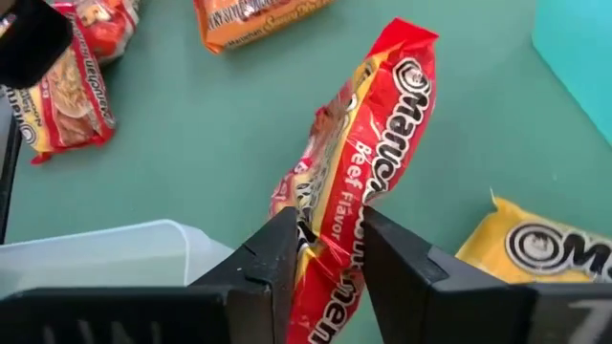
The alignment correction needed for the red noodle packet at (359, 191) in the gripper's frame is 0.6 centimeters to the right and 1.5 centimeters up.
